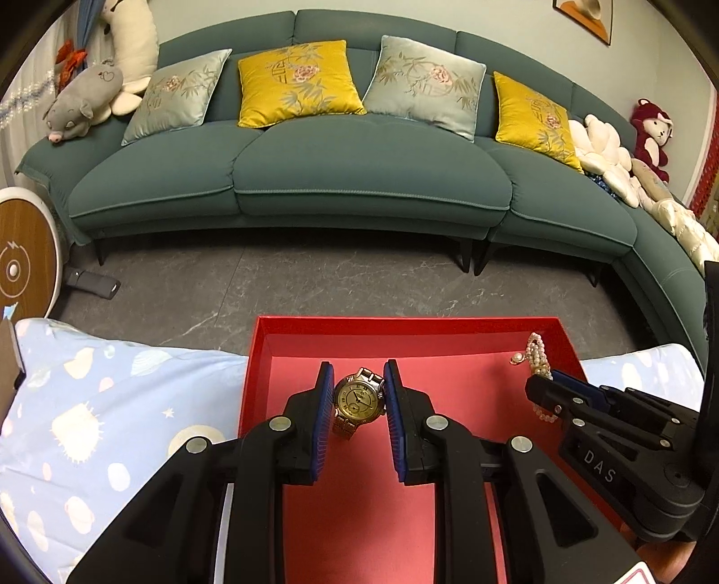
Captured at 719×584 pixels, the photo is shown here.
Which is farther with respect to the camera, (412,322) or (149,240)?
(149,240)

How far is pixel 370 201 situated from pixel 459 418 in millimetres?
525

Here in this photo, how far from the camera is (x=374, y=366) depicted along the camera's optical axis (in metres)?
0.206

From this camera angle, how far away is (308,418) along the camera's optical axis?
79mm

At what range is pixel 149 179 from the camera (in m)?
0.523

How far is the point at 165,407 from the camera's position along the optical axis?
0.162 metres

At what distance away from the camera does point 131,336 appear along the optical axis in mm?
610

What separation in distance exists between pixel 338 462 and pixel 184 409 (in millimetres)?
118

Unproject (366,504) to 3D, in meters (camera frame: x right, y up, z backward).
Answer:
(0.003, -0.126, -0.141)

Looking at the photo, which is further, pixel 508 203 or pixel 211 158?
pixel 508 203

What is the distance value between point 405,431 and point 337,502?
0.372ft

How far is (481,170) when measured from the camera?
0.612m

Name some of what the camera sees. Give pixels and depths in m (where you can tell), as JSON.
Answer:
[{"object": "blue planet-print cloth", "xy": [90, 404]}, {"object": "gold watch", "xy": [358, 402], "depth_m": 0.106}, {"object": "red tray", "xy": [450, 321], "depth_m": 0.188}, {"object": "long green sofa", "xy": [360, 180], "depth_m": 0.575}]

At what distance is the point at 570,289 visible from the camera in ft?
2.999

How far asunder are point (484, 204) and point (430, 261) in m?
0.322

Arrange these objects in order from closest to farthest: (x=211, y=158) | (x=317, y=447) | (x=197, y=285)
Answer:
(x=317, y=447) < (x=211, y=158) < (x=197, y=285)

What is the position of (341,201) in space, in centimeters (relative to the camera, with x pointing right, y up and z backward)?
(-4.5, 22.7, -59.8)

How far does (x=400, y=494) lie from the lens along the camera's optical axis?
5.76 inches
